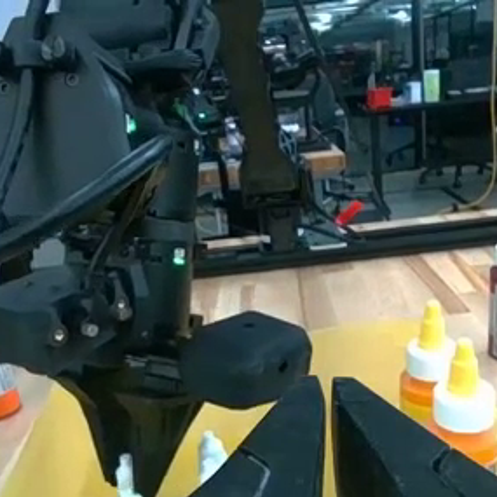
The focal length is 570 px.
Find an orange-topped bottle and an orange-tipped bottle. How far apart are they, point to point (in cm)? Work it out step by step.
Orange-topped bottle: at (429, 351), depth: about 29.4 cm
Orange-tipped bottle: at (464, 424), depth: about 24.7 cm
Offset in the image plane: about 2.9 cm
Depth offset = 29.4 - 24.7 = 4.7 cm
Straight-line distance = sqrt(offset in the image plane^2 + depth offset^2) = sqrt(2.9^2 + 4.7^2) = 5.5 cm
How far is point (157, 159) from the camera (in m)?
0.24
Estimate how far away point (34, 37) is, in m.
0.21
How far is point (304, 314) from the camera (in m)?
0.61
